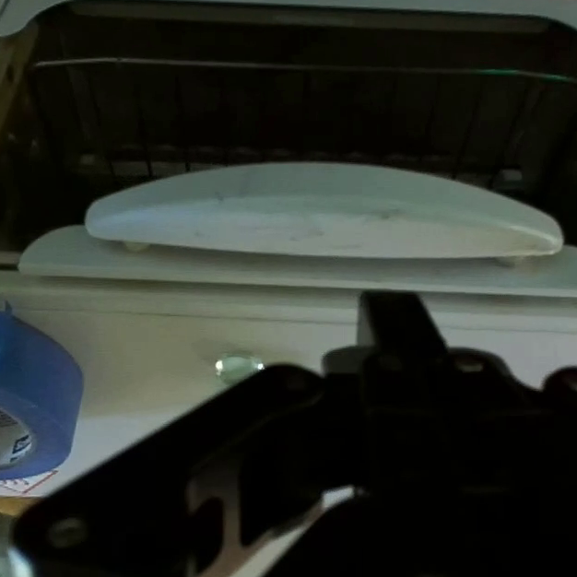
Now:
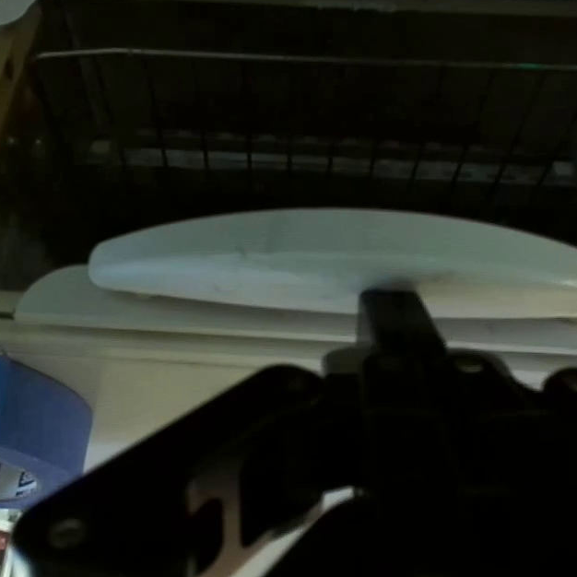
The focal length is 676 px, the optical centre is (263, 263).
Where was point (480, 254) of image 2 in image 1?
[422, 197]
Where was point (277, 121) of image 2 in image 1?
[252, 129]
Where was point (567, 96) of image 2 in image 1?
[507, 100]
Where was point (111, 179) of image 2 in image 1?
[99, 188]
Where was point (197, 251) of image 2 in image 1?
[181, 199]
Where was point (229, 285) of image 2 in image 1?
[209, 229]
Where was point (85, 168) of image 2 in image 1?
[75, 176]
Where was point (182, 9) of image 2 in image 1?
[166, 27]
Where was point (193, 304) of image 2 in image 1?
[177, 254]
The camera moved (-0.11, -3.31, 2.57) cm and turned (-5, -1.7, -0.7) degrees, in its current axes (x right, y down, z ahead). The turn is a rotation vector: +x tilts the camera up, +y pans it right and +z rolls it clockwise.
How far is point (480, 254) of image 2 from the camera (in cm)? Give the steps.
Same point in image 1: (422, 197)
Lens distortion: small
Without the rotation = (422, 197) rotated by (5, 1.7, 0.7) degrees = (447, 138)
Parallax in y = 138 - 254 = -116 px
Pixels from centre = 138 - 263 = -125 px
Depth = (focal length * move down - pixels from centre * move ahead) / parallax = (676 * (-3.31) - (-125) * 2.57) / (-116) = (-2237.56 - (-321.25)) / (-116) = -1916.31 / (-116) = 16.5 cm
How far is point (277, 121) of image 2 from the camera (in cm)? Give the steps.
Same point in image 1: (252, 129)
Lens distortion: small
Without the rotation = (252, 129) rotated by (5, 1.7, 0.7) degrees = (274, 66)
Parallax in y = 66 - 121 = -55 px
Pixels from centre = 66 - 263 = -197 px
Depth = (focal length * move down - pixels from centre * move ahead) / parallax = (676 * (-3.31) - (-197) * 2.57) / (-55) = (-2237.56 - (-506.29)) / (-55) = -1731.27 / (-55) = 31.5 cm
